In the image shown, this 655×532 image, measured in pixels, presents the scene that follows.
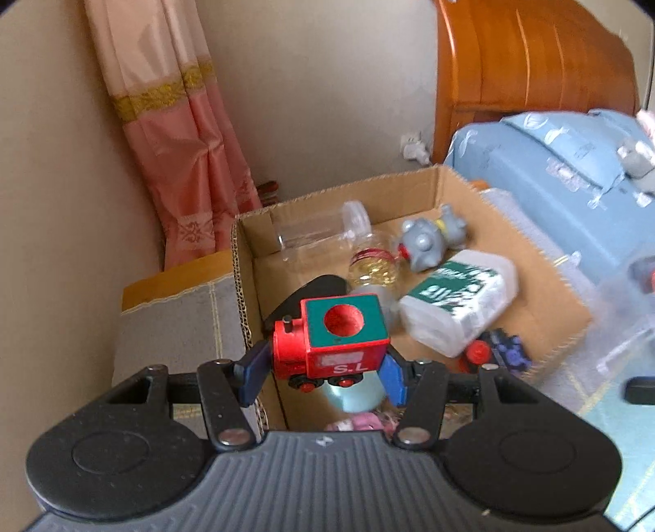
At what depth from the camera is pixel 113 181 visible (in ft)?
1.472

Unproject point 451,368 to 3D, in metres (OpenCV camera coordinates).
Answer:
(0.100, 0.074, 0.218)

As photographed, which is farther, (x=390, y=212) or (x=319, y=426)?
(x=390, y=212)

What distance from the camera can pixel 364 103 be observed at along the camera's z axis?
88.4cm

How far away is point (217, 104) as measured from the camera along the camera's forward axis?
1.871 ft

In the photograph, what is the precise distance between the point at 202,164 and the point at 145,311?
1.263 feet

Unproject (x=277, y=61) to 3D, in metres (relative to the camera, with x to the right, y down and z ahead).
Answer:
(-0.136, -0.614, 0.713)

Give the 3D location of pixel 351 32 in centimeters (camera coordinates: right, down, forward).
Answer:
(7.9, -72.5, 69.7)

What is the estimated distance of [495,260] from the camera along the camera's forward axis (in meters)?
0.209

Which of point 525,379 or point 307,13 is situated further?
point 307,13

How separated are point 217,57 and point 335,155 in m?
0.515

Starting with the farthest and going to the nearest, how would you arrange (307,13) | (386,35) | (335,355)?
(386,35), (307,13), (335,355)

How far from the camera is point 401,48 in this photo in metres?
0.761

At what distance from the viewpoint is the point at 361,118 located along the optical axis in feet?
3.029

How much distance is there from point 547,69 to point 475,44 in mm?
401

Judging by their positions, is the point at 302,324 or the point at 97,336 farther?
the point at 97,336

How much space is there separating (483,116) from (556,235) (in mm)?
497

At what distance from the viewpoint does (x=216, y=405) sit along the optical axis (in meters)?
0.072

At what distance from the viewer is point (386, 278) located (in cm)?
23.2

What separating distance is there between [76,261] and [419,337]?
1.360ft

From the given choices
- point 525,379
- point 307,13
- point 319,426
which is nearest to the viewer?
point 525,379

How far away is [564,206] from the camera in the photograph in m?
0.529

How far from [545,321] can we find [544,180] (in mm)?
593
